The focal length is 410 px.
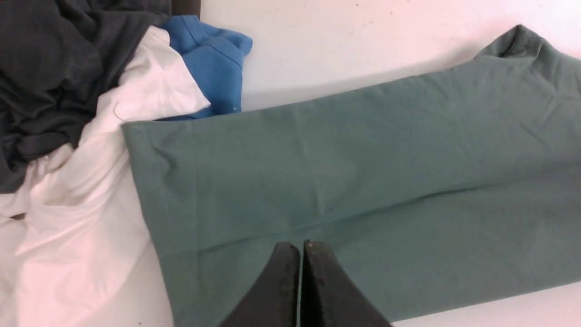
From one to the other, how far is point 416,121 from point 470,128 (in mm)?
48

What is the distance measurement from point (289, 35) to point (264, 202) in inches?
7.05

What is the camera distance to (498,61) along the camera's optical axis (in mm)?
408

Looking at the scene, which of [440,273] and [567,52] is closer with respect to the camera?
[440,273]

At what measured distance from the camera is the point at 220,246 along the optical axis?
37.8 cm

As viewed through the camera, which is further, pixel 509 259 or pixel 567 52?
pixel 567 52

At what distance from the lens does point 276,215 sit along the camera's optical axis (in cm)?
37.6

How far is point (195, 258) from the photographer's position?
1.225ft

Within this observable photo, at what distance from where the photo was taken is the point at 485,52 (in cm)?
41.6

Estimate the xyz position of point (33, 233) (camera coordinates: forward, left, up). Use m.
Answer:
(0.341, 0.215, -0.054)

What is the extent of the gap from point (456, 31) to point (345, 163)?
0.189m

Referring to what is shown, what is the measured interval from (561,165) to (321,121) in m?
0.219

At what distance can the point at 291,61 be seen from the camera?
0.422 m

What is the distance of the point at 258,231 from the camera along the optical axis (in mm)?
377

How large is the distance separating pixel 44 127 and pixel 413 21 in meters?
0.363

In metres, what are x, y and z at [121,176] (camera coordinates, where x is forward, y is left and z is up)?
(0.351, 0.146, -0.007)

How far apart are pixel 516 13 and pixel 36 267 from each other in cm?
51.4

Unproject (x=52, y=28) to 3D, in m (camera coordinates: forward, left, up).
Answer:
(0.340, 0.198, 0.115)

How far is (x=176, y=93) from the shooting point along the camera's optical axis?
14.50 inches

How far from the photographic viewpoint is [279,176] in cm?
37.2
